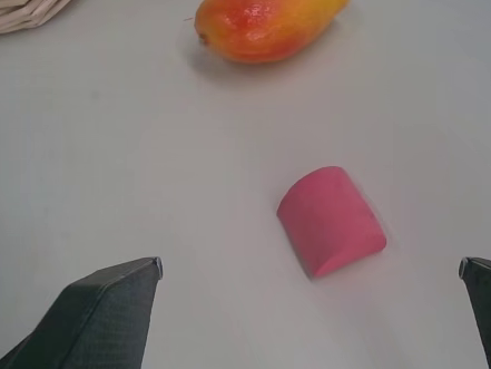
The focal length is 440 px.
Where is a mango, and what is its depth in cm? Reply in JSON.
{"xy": [261, 18], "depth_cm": 27.0}
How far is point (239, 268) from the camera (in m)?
0.244
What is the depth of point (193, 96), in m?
0.298
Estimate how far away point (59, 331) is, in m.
0.064
